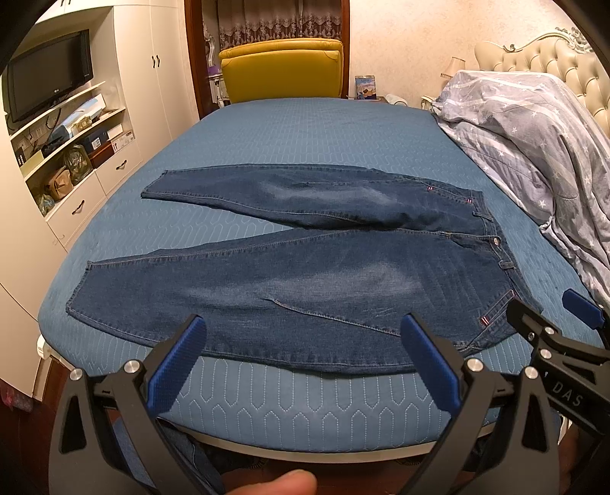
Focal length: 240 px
In three-dimensional space, how far apart are pixel x=177, y=230 and pixel x=406, y=142 (inches)?
About 33.1 in apart.
In three-dimensional space, how far apart are pixel x=480, y=245 and pixel x=224, y=75 (inches)?
About 69.9 in apart.
In three-dimensional space, how far apart are pixel x=297, y=406 and pixel x=328, y=425 (inches)?
About 1.8 in apart.
Do you think pixel x=177, y=230 or pixel x=328, y=425 is closer to the camera?
Pixel x=328, y=425.
Can you tell how far pixel x=224, y=75 is from the camera (inches)?
49.4 in.
